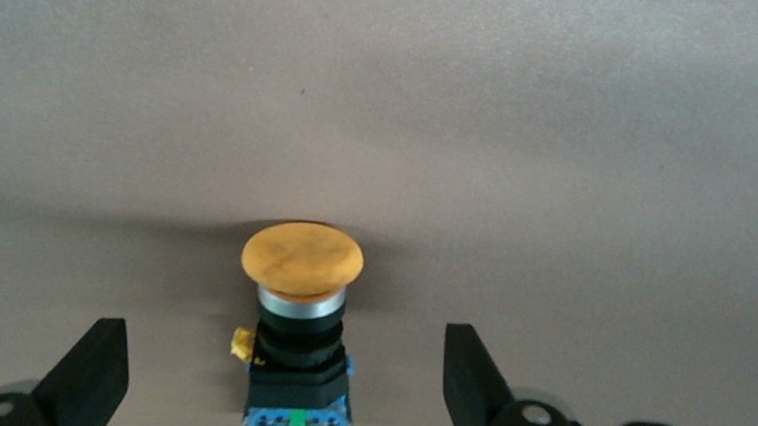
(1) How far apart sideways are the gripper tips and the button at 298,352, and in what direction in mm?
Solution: 3 to the right
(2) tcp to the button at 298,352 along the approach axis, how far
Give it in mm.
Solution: 9
